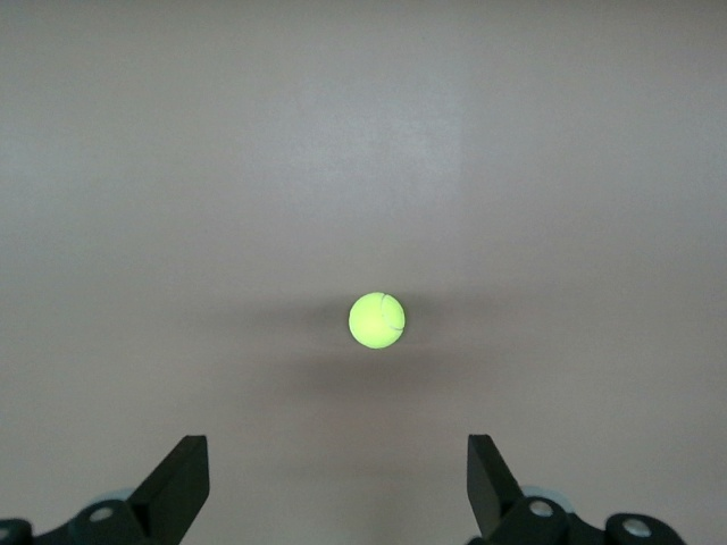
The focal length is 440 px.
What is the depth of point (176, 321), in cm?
55.9
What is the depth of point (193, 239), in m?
0.541
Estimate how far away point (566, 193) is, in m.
0.524
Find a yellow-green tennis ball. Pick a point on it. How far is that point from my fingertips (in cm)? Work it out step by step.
Where the fingertips would meet: at (339, 443), depth ≈ 16.4 cm
Yellow-green tennis ball: at (377, 320), depth ≈ 49.3 cm
Forward = object depth - fingertip depth = 49.3 - 16.4 = 32.9 cm
Right of the fingertips ≈ 2.2 cm
Down from the fingertips ≈ -1.4 cm
Distance = √(forward² + right² + down²) = √(32.9² + 2.2² + (-1.4)²) = 33.0 cm
